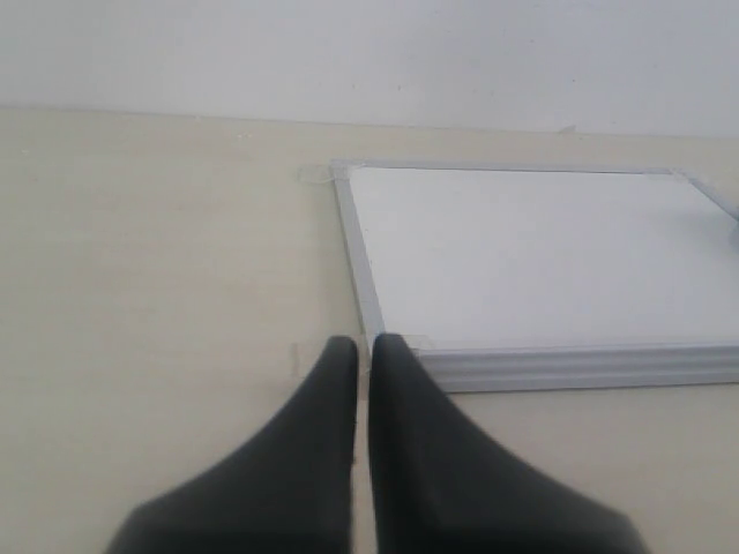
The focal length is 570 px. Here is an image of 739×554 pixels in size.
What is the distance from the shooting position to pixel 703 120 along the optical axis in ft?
2.50

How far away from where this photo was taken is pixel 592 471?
0.30 m

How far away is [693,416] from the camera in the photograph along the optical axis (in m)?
0.34

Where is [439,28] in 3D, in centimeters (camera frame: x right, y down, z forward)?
(8.1, -25.1, 64.3)

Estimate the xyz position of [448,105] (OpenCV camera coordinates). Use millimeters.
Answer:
(101, -181, 706)

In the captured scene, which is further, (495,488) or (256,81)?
(256,81)

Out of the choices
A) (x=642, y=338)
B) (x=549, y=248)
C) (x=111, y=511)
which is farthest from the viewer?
(x=549, y=248)

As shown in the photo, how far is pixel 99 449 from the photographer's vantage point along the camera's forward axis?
11.60 inches

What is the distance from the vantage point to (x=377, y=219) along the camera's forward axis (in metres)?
0.48

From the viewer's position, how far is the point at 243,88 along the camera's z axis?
65.8 centimetres

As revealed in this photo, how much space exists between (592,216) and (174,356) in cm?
37.4

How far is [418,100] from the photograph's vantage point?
697mm

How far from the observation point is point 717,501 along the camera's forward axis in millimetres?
294

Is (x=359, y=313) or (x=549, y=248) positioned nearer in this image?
(x=359, y=313)

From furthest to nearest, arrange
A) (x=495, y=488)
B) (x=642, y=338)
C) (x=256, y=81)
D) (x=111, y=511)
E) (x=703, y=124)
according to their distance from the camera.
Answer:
(x=703, y=124)
(x=256, y=81)
(x=642, y=338)
(x=111, y=511)
(x=495, y=488)

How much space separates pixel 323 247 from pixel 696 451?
280 mm

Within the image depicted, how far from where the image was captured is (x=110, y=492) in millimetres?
276

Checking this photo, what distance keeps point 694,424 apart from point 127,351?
34.1cm

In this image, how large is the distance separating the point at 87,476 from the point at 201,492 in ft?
0.87

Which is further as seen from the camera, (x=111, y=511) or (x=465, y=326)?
(x=465, y=326)

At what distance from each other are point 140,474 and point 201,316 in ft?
0.39

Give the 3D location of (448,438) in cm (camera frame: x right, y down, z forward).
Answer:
(1.1, 2.5, 7.7)

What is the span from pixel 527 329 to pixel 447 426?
0.31 m
